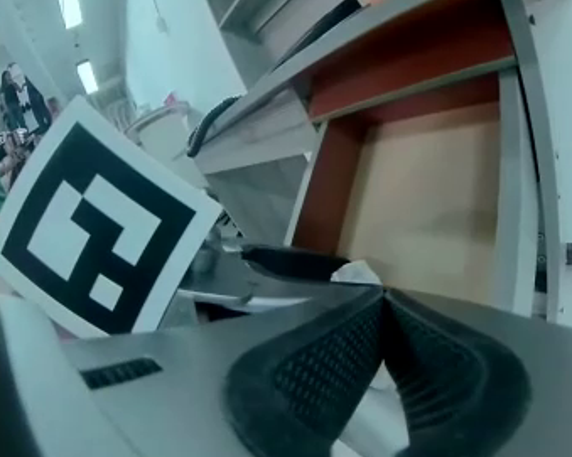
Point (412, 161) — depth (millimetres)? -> about 215 mm
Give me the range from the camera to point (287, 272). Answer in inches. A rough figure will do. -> about 8 in
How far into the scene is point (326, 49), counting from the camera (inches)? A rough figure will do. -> about 6 in
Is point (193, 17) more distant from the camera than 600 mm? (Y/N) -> Y
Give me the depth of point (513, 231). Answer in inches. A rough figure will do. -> about 4 in
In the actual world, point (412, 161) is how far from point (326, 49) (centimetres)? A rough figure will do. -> about 13 cm
